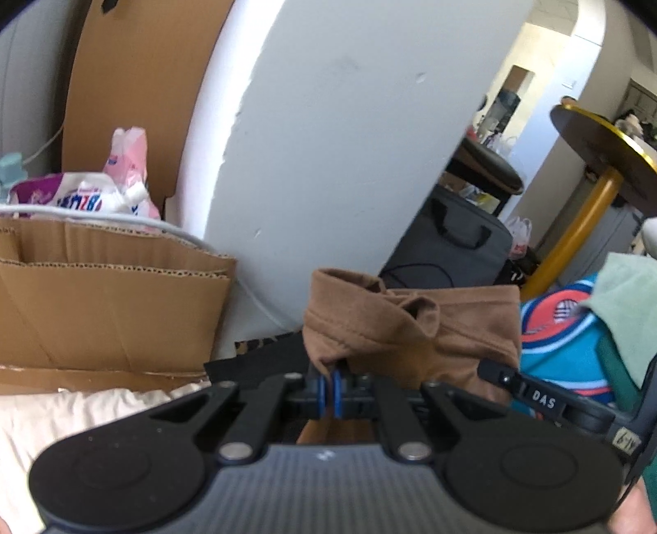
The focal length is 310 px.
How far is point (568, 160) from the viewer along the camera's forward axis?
1185mm

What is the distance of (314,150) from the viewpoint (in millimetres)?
249

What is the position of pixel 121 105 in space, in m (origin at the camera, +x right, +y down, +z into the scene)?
(-0.371, -0.325, 0.390)

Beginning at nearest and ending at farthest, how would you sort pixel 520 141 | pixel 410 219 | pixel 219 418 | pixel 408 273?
pixel 219 418
pixel 410 219
pixel 408 273
pixel 520 141

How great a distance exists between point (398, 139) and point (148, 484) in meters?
0.309

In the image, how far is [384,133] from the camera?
260mm

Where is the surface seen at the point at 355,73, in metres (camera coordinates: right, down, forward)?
(0.025, -0.175, 0.208)

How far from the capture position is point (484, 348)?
9.11 inches

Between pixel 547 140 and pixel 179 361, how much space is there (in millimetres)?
1820

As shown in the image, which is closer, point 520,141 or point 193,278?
point 193,278

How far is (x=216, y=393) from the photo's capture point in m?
0.087

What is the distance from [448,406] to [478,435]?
1.8 centimetres

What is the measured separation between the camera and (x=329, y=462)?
57mm

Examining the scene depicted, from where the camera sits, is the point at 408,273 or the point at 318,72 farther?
the point at 408,273

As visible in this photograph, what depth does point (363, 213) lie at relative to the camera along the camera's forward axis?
0.322 meters

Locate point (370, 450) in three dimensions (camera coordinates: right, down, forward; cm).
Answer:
(1.0, 3.7, 6.0)

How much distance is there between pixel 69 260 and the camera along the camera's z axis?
0.703 feet

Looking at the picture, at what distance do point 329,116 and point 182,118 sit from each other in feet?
1.270

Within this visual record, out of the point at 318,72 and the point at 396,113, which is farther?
the point at 396,113

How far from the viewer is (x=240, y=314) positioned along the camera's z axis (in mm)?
337

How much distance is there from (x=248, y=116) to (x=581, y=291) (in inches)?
19.63

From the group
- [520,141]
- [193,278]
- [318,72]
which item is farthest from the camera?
[520,141]

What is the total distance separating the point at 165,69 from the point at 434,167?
1.567 feet
